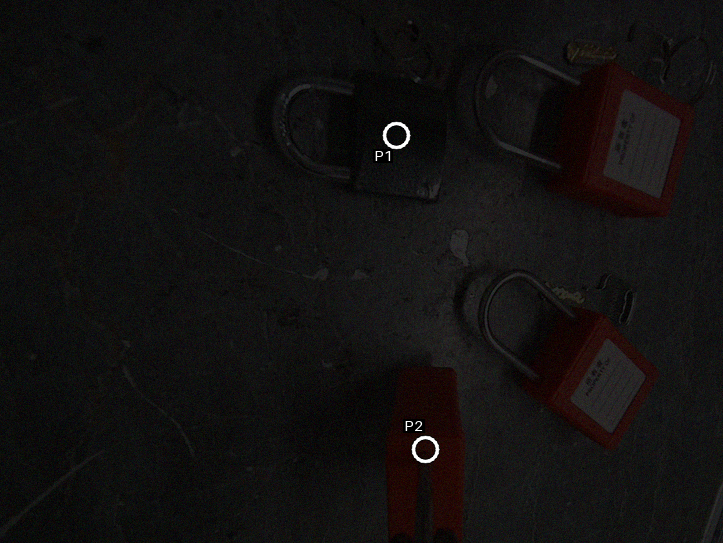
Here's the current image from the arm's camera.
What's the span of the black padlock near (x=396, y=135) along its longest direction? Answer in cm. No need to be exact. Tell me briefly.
5 cm.

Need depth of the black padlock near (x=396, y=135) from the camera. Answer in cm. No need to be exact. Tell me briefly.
It's about 12 cm away.

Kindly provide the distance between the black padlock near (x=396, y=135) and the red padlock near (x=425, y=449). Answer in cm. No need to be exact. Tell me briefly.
About 8 cm, straight-line.

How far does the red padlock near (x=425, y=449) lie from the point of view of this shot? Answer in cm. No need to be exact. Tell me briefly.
10 cm from the camera.

